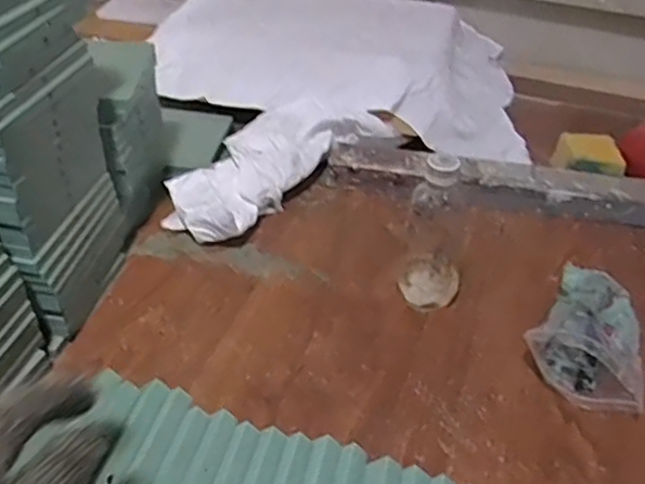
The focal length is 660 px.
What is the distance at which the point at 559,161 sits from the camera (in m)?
0.863

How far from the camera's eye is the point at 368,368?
61.2 cm

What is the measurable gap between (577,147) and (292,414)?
20.27 inches

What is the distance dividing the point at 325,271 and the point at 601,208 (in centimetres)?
34.3

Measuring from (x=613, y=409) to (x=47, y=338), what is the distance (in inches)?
20.04

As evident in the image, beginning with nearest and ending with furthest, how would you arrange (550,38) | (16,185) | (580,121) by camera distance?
(16,185), (580,121), (550,38)

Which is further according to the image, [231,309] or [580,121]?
[580,121]

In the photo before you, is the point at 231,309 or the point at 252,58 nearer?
the point at 231,309

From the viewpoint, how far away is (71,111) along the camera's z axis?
565mm

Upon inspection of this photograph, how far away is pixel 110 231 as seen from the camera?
67.7cm

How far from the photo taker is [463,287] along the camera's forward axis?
0.709 m

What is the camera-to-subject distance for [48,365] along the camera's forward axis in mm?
589

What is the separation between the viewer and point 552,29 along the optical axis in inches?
44.14

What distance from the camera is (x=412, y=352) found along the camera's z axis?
24.70 inches

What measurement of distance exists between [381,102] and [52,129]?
0.443 metres

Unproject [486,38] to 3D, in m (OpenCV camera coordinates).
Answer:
(0.295, -0.366, 1.188)

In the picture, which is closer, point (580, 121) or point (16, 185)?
point (16, 185)

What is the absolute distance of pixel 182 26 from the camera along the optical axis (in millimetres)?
979

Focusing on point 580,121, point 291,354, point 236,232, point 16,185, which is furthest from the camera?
point 580,121

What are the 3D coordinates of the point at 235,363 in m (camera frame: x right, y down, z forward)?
(-0.081, 0.112, 0.612)

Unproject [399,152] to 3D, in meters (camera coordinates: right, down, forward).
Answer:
(0.098, -0.114, 0.841)

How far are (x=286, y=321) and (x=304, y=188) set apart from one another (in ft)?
0.751

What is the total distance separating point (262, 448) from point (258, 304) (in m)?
0.287
